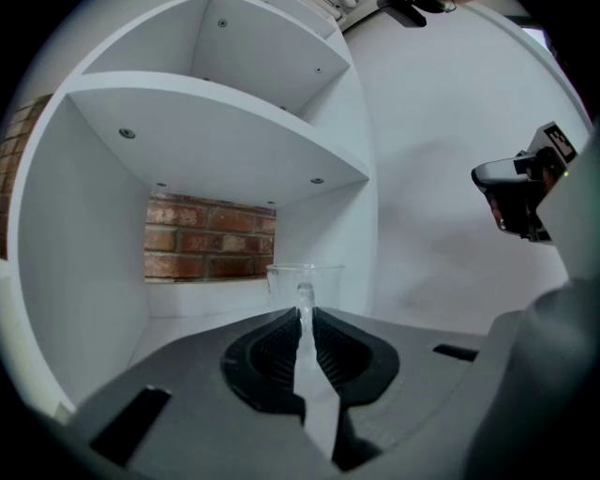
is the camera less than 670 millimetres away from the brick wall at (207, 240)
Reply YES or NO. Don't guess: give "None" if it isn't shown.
YES
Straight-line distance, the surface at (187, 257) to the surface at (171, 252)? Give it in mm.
39 millimetres
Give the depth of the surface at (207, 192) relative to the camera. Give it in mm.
217 millimetres
